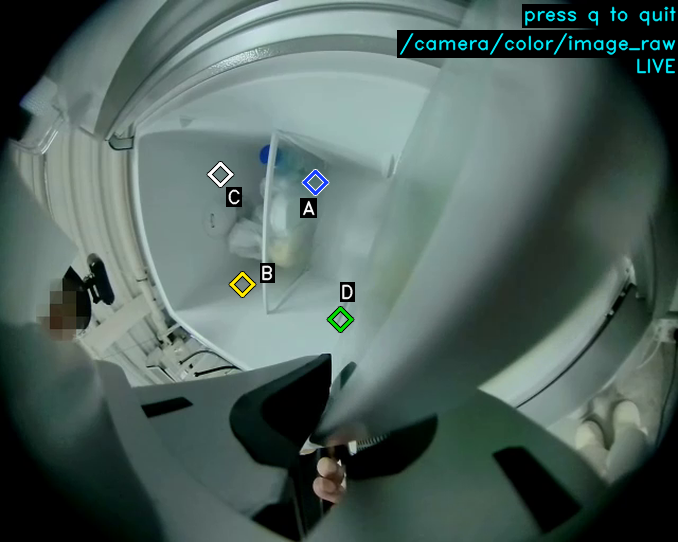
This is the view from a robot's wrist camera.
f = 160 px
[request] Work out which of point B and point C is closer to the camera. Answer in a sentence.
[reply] That would be point C.
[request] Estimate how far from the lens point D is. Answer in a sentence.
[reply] It's 18 inches away.
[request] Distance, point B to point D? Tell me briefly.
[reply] Approximately 13 inches.
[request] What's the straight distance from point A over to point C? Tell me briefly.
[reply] Roughly 10 inches.
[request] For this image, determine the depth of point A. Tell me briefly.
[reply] Roughly 16 inches from the viewpoint.
